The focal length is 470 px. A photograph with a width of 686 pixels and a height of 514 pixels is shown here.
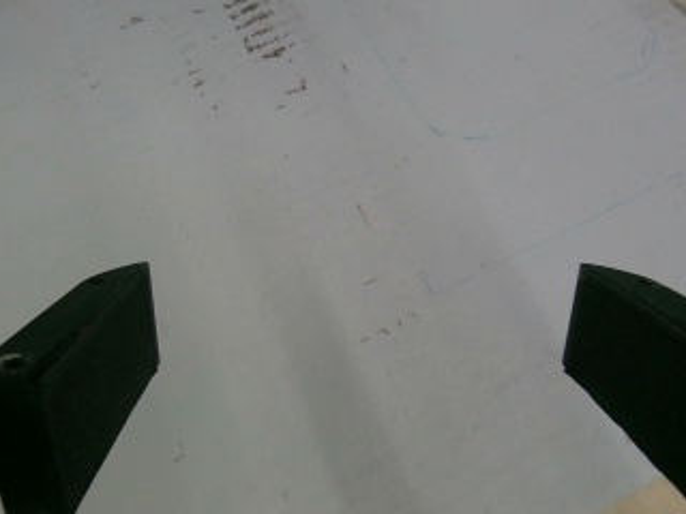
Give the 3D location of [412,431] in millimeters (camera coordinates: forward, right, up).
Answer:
(227, 33, -84)

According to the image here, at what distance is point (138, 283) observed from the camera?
0.275ft

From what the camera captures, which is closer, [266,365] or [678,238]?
[266,365]

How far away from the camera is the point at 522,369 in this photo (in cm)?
24.0

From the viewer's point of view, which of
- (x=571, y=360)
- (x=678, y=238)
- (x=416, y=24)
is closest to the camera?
(x=571, y=360)

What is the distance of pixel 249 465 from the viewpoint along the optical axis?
0.218m

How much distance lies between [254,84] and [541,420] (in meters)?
0.253

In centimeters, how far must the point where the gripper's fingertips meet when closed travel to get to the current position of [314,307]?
13.7

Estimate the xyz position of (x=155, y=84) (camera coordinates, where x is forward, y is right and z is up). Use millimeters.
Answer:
(294, -122, 112)

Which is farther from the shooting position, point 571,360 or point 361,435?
point 361,435

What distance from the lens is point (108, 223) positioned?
0.852 ft

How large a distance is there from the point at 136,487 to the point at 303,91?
241 millimetres

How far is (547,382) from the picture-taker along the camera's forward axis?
9.36 inches

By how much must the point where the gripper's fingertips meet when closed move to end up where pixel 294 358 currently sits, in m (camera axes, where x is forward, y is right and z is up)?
(0.124, -0.027, -0.046)

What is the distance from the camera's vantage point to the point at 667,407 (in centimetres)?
7.5

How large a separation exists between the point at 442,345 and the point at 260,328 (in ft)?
0.309

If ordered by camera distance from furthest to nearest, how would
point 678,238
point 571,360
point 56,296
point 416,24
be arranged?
1. point 416,24
2. point 678,238
3. point 56,296
4. point 571,360

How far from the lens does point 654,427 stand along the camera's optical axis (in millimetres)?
78

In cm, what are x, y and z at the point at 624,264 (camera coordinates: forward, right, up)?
(26.2, 15.3, -0.4)

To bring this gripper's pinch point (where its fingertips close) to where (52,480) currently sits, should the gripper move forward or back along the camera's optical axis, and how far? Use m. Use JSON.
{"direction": "back", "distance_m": 0.052}

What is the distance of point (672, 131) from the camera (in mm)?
294

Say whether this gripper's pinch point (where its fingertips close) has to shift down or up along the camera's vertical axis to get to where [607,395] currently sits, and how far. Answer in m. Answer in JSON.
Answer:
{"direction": "down", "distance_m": 0.019}

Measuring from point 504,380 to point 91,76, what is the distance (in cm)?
31.1

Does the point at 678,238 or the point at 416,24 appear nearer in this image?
the point at 678,238

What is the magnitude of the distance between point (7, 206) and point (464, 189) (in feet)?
0.877

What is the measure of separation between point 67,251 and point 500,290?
0.240 metres

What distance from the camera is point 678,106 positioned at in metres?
0.301
